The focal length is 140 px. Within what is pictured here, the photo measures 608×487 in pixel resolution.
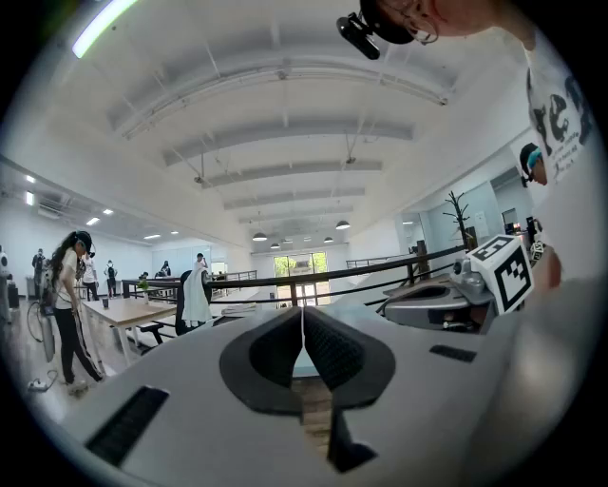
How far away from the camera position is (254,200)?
5.175 meters

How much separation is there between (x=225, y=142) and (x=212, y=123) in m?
0.476

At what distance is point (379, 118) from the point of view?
2.186 meters

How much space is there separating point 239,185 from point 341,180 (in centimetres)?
340.1

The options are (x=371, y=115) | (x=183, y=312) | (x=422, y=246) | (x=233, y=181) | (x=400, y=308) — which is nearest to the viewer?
(x=400, y=308)

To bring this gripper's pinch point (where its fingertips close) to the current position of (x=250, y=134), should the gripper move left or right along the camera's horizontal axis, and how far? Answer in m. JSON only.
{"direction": "left", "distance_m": 1.056}

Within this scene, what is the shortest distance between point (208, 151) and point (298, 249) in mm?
4940

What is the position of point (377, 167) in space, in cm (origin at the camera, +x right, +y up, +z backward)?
(231.7, 224.6, -387.8)

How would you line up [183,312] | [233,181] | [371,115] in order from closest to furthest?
[183,312] → [371,115] → [233,181]

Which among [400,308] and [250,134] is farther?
[250,134]

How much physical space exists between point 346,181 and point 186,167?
4.809 meters

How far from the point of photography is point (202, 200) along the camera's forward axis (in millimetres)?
4032

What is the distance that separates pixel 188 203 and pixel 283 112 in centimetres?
343.8

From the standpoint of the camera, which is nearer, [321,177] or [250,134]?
[250,134]

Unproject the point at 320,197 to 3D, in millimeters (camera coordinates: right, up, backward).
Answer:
(672, 1625, -5274)

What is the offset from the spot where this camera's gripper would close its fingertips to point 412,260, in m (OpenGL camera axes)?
(1.367, -0.196, -1.420)

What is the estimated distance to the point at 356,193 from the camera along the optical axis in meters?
5.245

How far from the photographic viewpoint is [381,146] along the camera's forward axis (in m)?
3.038

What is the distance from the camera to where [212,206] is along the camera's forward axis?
14.855 ft

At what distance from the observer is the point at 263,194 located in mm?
5050

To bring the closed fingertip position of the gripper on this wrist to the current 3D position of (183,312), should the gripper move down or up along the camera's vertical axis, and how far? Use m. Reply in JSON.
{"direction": "down", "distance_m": 0.655}

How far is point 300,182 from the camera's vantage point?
457.1 centimetres

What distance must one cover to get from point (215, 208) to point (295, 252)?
3752 mm

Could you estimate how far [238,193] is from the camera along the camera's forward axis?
15.370ft

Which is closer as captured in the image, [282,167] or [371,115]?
[371,115]

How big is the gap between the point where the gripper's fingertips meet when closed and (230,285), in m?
1.580

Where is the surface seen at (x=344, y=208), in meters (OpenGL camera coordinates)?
(1.836, 1.395, -6.129)
